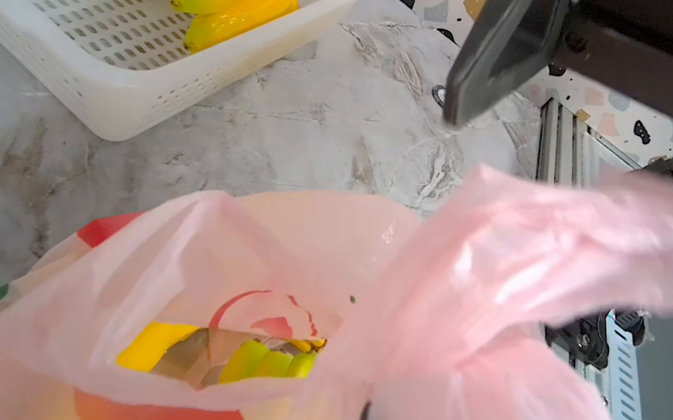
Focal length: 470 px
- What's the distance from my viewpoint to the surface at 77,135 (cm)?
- The surface at 77,135 sits about 35.4 centimeters away.
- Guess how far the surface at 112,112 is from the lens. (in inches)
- Estimated at 12.2 inches.
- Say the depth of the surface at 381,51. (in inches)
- The camera is 22.4 inches from the surface at 381,51.
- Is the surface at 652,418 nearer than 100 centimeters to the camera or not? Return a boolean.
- true
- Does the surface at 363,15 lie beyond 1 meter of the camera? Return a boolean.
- false
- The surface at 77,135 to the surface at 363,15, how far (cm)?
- Around 37.1 centimeters.
